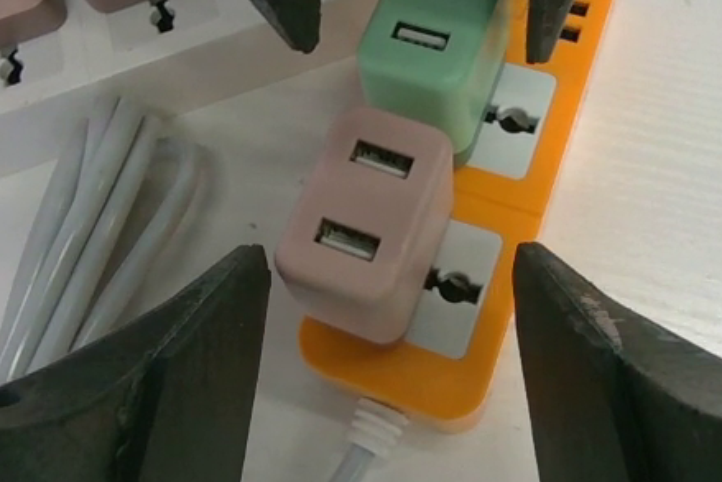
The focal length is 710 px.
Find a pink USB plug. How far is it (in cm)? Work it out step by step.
Pixel: (365, 229)
Edge pixels: (328, 322), (409, 121)
Span in pixels = √((409 − 328)² + (322 − 121)²) = 217 px
True span ≈ 4.4 cm
Distance = focal length × true span / span in pixels = 710 × 4.4 / 217 = 14.4 cm
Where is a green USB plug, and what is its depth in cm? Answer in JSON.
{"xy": [433, 43], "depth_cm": 15.3}
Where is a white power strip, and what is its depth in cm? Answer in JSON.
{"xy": [2, 106], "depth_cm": 21.2}
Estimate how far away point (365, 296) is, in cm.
13.1
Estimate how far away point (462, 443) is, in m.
0.19
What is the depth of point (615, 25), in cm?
23.9
